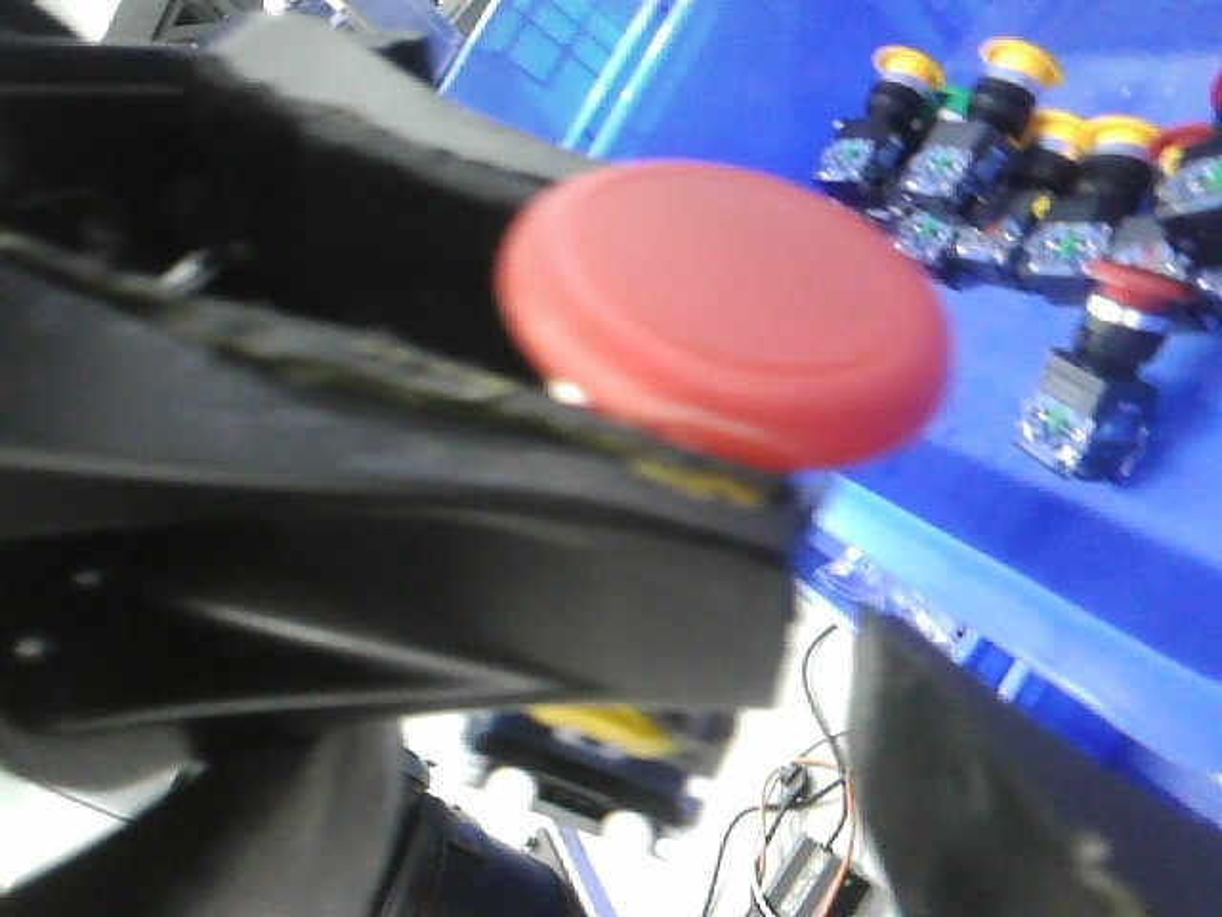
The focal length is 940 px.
the red button at [722, 310] span across: 4 centimeters
the red button at [722, 310] z distance from camera: 7 centimeters
